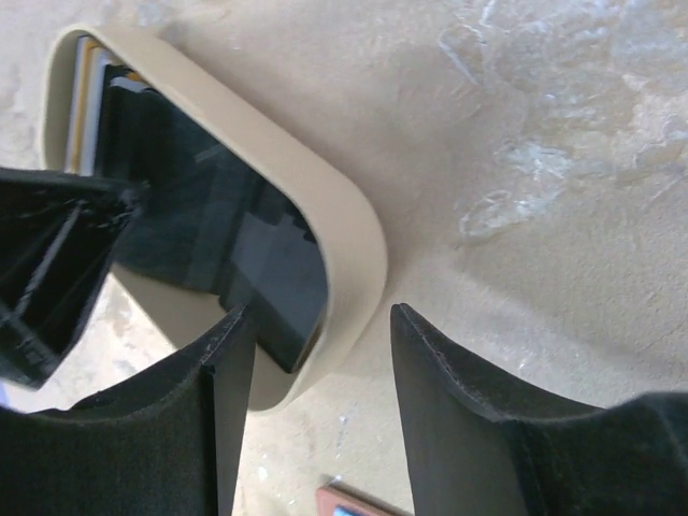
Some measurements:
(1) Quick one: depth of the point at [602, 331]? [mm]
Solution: ~145 mm
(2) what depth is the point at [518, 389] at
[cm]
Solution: ~8.0 cm
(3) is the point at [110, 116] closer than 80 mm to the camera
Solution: no
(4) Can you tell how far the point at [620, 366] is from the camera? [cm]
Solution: ~14.4 cm
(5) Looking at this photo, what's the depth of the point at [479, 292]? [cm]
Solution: ~16.4 cm
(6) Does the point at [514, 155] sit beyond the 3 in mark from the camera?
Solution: yes
